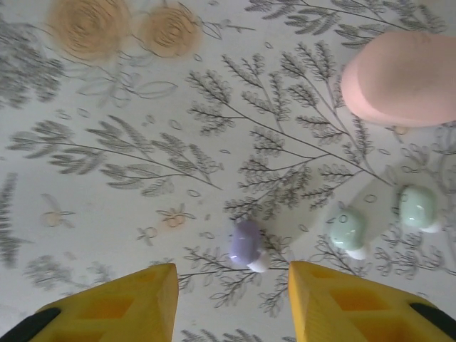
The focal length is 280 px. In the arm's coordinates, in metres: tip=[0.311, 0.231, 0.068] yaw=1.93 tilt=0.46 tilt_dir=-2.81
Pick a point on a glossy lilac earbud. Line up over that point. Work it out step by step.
Glossy lilac earbud: at (247, 252)
Where the gripper would land: (231, 243)
Offset right in the image: about 0.008 m
Offset up in the image: about -0.003 m
Image right, in the arm's axes = (cos(yaw), sin(yaw)) = (cos(1.93), sin(1.93)) = (-0.352, 0.936)
Image up, in the arm's axes = (-sin(yaw), cos(yaw)) = (-0.936, -0.352)
Move = offset right * image right + offset up * image up = 0.008 * (-0.352, 0.936) + (-0.003) * (-0.936, -0.352) = (0.000, 0.009) m
Goal = tip + move = (0.311, 0.231) + (0.000, 0.009) = (0.311, 0.240) m
Length of the move = sqrt(0.000^2 + 0.009^2) = 0.009 m
Lined up before moving (within 0.02 m)? 0.009 < 0.02, so yes
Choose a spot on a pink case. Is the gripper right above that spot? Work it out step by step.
Pink case: at (400, 82)
Where the gripper would land: (231, 243)
Offset right in the image: about 0.076 m
Offset up in the image: about 0.074 m
Image right, in the arm's axes = (cos(yaw), sin(yaw)) = (cos(1.93), sin(1.93)) = (-0.352, 0.936)
Image up, in the arm's axes = (-sin(yaw), cos(yaw)) = (-0.936, -0.352)
Move = offset right * image right + offset up * image up = 0.076 * (-0.352, 0.936) + 0.074 * (-0.936, -0.352) = (-0.096, 0.045) m
Goal = tip + move = (0.311, 0.231) + (-0.096, 0.045) = (0.215, 0.276) m
Length of the move = sqrt((-0.096)^2 + 0.045^2) = 0.106 m
Lined up (within 0.02 m)? 0.106 >= 0.02, so no
